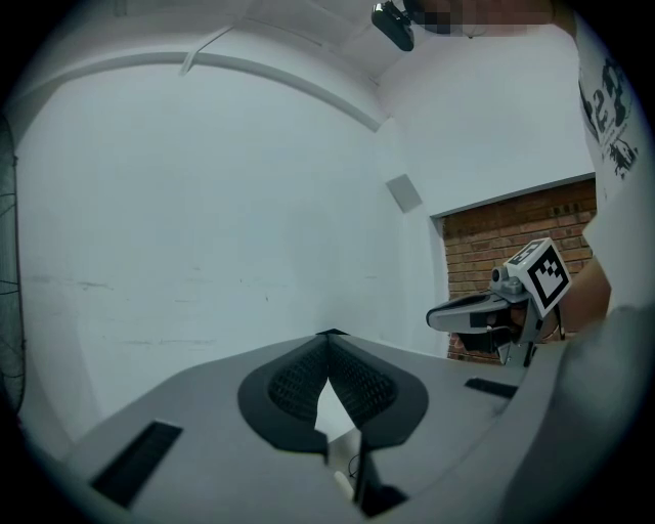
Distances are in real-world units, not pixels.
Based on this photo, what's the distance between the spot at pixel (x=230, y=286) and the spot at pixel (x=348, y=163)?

approximately 82.1 cm

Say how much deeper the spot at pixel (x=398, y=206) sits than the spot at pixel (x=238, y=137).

approximately 53.2 cm

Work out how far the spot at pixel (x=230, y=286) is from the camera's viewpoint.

approximately 42.1 cm

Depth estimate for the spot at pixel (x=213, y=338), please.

approximately 37.2 cm

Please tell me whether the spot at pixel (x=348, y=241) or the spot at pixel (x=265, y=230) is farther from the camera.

the spot at pixel (x=348, y=241)

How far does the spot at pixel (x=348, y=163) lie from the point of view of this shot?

approximately 77.1 cm

